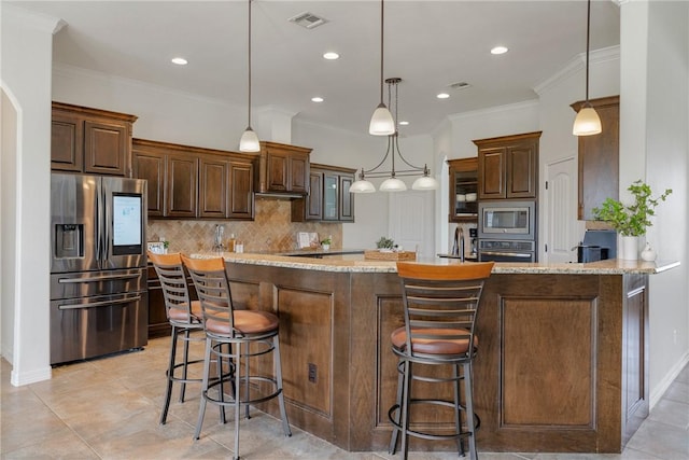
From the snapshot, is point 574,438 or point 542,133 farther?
point 542,133

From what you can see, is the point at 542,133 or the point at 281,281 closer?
the point at 281,281

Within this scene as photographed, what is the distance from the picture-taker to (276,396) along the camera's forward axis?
2.97 meters

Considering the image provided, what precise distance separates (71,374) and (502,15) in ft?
15.6

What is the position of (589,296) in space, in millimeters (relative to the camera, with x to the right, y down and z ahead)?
(1392, 379, 2631)

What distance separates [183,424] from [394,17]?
3.47m

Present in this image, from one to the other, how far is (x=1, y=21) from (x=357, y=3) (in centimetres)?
283

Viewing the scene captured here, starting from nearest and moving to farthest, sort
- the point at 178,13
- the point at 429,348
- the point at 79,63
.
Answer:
the point at 429,348, the point at 178,13, the point at 79,63

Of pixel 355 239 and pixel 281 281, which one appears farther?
pixel 355 239

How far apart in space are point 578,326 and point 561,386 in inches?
14.1

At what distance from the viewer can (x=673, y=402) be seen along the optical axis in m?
3.46

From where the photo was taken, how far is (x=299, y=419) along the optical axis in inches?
117

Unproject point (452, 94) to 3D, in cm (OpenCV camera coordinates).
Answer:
(142, -177, 605)

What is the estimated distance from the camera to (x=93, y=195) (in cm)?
430

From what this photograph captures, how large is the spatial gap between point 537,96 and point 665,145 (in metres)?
2.69

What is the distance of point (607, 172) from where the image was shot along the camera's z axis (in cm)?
363

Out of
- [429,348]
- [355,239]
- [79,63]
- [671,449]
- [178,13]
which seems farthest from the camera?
[355,239]

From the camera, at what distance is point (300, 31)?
4.15 metres

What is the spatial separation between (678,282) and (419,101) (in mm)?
3736

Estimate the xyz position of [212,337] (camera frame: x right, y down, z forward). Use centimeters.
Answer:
(-78, 63, 272)

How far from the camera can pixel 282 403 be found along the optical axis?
285cm

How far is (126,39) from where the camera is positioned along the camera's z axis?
4.30 metres

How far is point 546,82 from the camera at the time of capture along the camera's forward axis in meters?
5.46
